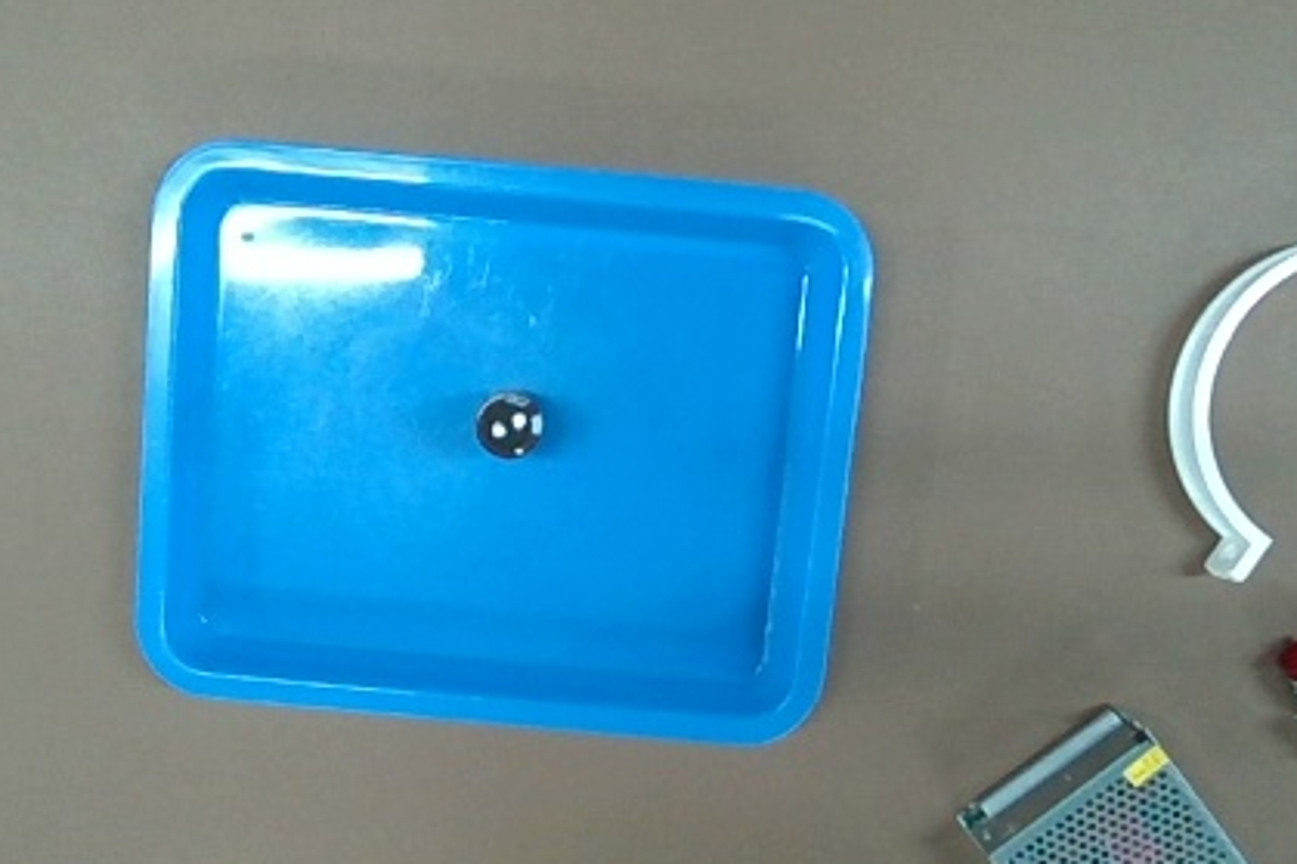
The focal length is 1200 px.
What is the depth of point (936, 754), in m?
0.620
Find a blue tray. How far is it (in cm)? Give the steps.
Pixel: (199, 633)
Opposite edges: (147, 413), (851, 475)
Apparent size = √((851 − 147)² + (475 − 413)²) = 707 px
Physical size ≈ 33.4 cm
Depth = focal length × physical size ÷ apparent size = 1200 × 33.4 ÷ 707 = 56.7 cm
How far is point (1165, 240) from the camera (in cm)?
58.3
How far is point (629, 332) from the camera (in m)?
0.588
